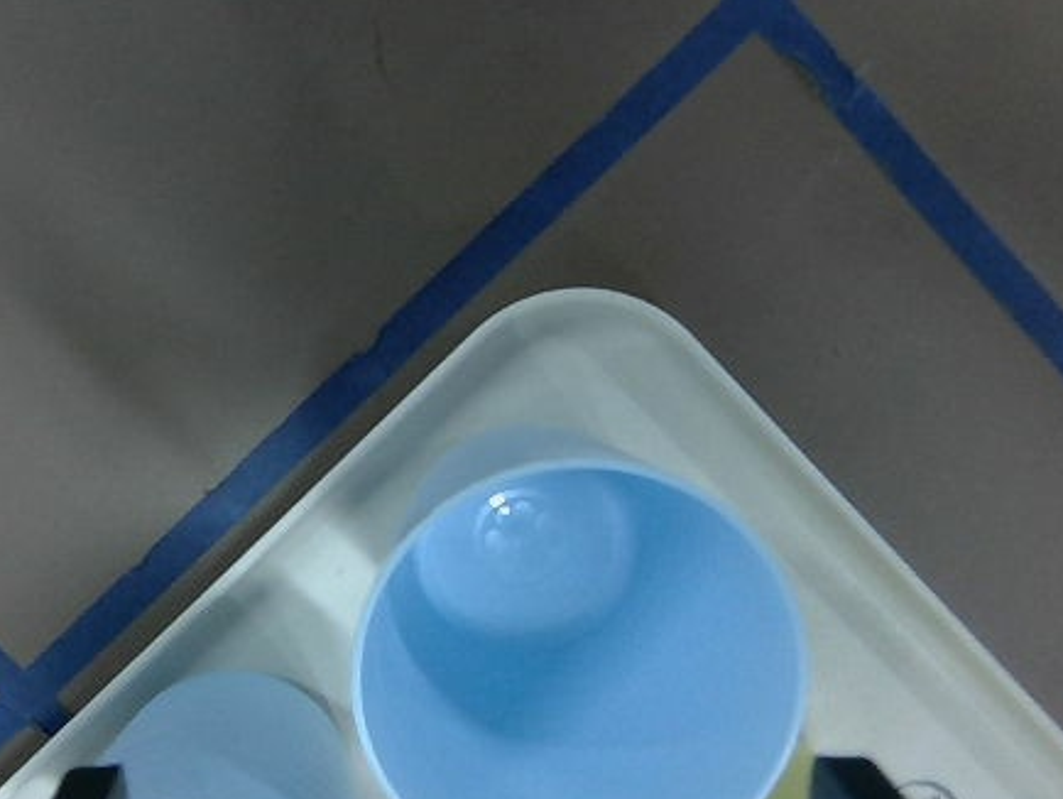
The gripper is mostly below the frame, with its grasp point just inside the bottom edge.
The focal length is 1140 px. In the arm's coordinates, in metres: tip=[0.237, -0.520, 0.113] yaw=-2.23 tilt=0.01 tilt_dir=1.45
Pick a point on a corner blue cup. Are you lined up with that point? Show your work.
Corner blue cup: pixel (581, 685)
Spot straight below the gripper: (434, 577)
Error right in the image ≈ 0.032 m
Error up in the image ≈ -0.020 m
Image right, in the arm's axes = (cos(yaw), sin(yaw)) = (cos(-2.23), sin(-2.23)) = (-0.612, -0.790)
Image up, in the arm's axes = (-sin(yaw), cos(yaw)) = (0.790, -0.612)
Move = error right · image right + error up · image up = 0.032 · (-0.612, -0.790) + (-0.020) · (0.790, -0.612) = (-0.035, -0.013) m
Target = tip + move = (0.237, -0.520) + (-0.035, -0.013) = (0.202, -0.533) m
Distance to move = √((-0.035)² + (-0.013)²) = 0.037 m
Lined up (within 0.02 m)? 0.037 ≥ 0.02, so no
